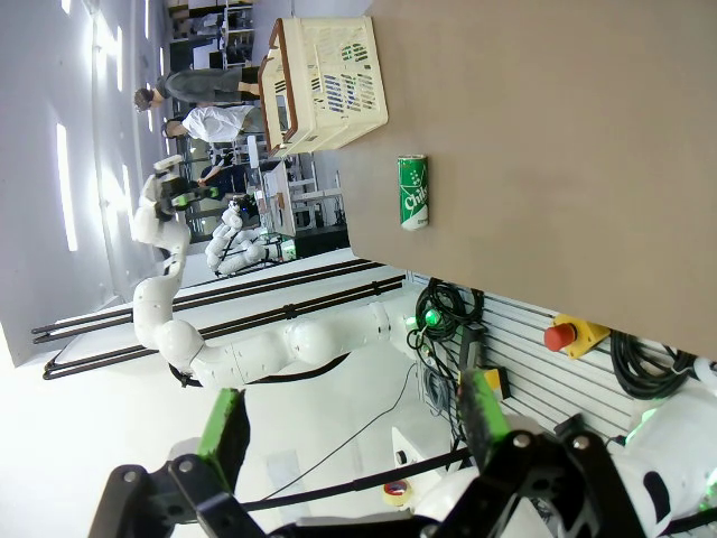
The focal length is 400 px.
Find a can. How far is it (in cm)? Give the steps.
Position in the image: (411, 165)
Endpoints: (412, 155), (415, 230)
Apparent span = √((415 − 412)² + (230 − 155)²) = 75 px
Real span ≈ 13.8 cm
Distance from the camera = focal length × real span / apparent span = 400 × 13.8 / 75 = 73.6 cm
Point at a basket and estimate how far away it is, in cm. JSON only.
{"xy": [319, 73], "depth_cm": 73.2}
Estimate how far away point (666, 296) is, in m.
0.316
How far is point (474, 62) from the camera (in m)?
0.508
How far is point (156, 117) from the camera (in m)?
5.951
